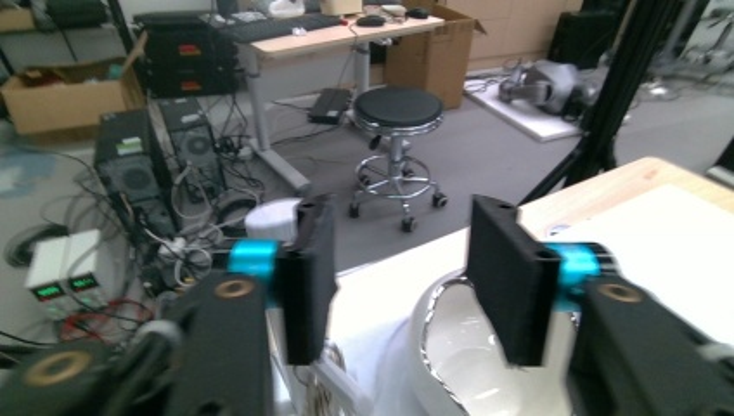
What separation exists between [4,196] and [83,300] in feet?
3.177

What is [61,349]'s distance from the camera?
0.175 feet

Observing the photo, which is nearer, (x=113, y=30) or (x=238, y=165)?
(x=238, y=165)

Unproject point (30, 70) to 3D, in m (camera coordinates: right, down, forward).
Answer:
(-1.834, -0.749, 2.032)

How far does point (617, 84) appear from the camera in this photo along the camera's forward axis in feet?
4.026

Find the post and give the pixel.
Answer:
[276, 217]

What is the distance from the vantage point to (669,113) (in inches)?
95.86

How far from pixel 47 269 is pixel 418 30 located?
1.512 metres

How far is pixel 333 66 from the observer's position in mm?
1919

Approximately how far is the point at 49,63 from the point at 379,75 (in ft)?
6.960

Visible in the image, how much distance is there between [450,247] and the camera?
1.636 ft

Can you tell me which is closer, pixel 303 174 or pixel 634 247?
pixel 634 247

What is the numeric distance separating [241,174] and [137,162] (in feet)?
1.845

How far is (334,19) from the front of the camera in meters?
1.457

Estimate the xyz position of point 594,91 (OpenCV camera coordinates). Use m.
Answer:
(1.326, -0.682, 2.177)

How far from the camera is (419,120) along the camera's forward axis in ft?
4.043

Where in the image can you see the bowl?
(459, 345)

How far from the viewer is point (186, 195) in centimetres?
159.5

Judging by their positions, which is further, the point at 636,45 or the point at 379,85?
the point at 379,85
